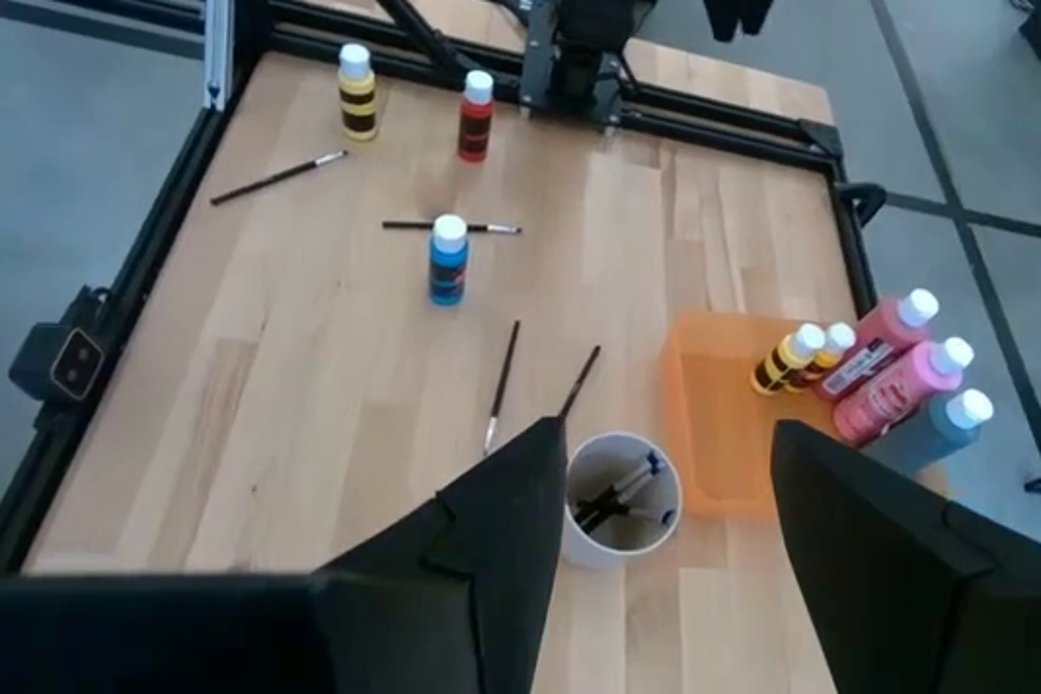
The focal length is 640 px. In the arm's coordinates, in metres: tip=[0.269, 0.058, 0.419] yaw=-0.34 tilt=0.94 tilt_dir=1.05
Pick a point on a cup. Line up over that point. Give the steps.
Cup: pixel (613, 453)
Going straight down, the gripper lands at: (486, 661)
Error right in the picture ~ 0.070 m
Error up in the picture ~ 0.132 m
Picture right, in the arm's axes = (cos(yaw), sin(yaw)) = (cos(-0.34), sin(-0.34)) = (0.943, -0.333)
Picture up, in the arm's axes = (-sin(yaw), cos(yaw)) = (0.333, 0.943)
Move = error right * picture right + error up * picture up = 0.070 * (0.943, -0.333) + 0.132 * (0.333, 0.943) = (0.110, 0.101) m
Target = tip + move = (0.269, 0.058) + (0.110, 0.101) = (0.379, 0.159) m
Length of the move = sqrt(0.110**2 + 0.101**2) = 0.149 m
Already lined up (within 0.02 m)? 0.149 >= 0.02, so no
